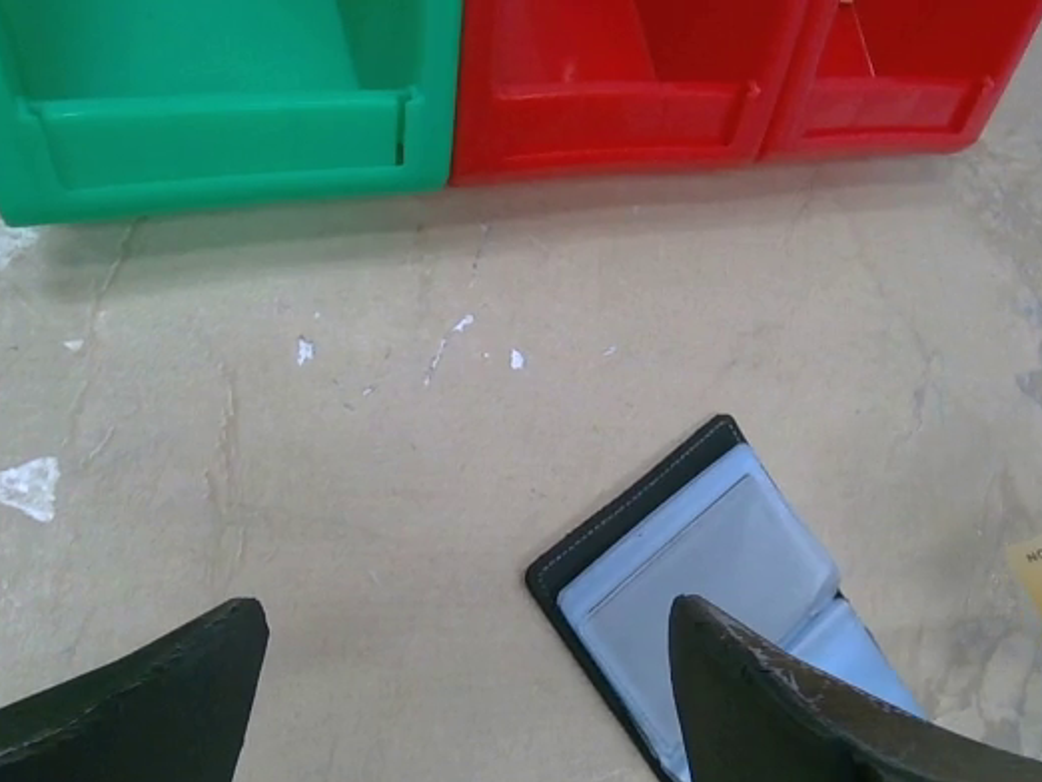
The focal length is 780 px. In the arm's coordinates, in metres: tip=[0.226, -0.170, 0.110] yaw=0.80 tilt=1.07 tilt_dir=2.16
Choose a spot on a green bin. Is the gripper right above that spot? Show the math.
Green bin: pixel (108, 108)
Spot straight below the gripper: (364, 625)
Offset right in the picture ~ -0.076 m
Offset up in the picture ~ 0.119 m
Picture right, in the arm's axes = (cos(yaw), sin(yaw)) = (cos(0.80), sin(0.80)) = (0.697, 0.717)
Picture up, in the arm's axes = (-sin(yaw), cos(yaw)) = (-0.717, 0.697)
Move = offset right * picture right + offset up * picture up = -0.076 * (0.697, 0.717) + 0.119 * (-0.717, 0.697) = (-0.138, 0.028) m
Goal = tip + move = (0.226, -0.170) + (-0.138, 0.028) = (0.088, -0.142) m
Distance to move = sqrt((-0.138)**2 + 0.028**2) = 0.141 m
Lined up (within 0.02 m)? 0.141 >= 0.02, so no
